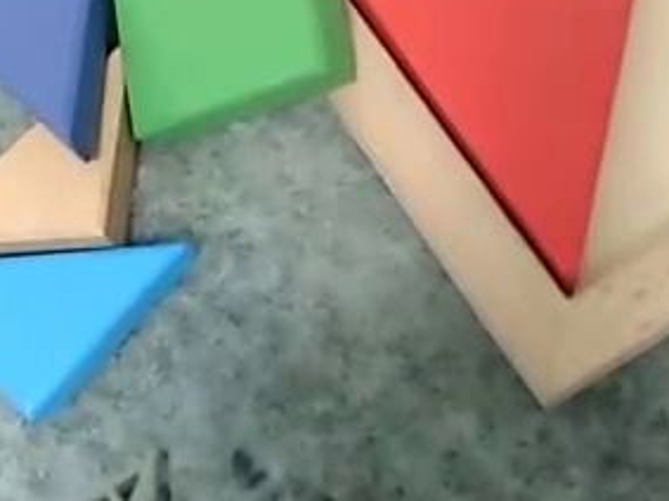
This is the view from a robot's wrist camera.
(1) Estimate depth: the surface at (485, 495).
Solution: 14.6 centimeters.
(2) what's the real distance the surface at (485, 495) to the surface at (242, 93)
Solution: 6.7 centimeters.
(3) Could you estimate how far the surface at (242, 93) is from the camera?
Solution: 15.6 centimeters.
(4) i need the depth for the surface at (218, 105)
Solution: 15.9 centimeters.
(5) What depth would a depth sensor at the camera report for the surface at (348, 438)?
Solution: 15.2 centimeters.
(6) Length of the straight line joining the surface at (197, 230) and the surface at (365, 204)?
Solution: 2.6 centimeters.
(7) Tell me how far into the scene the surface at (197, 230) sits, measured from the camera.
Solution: 16.6 centimeters.
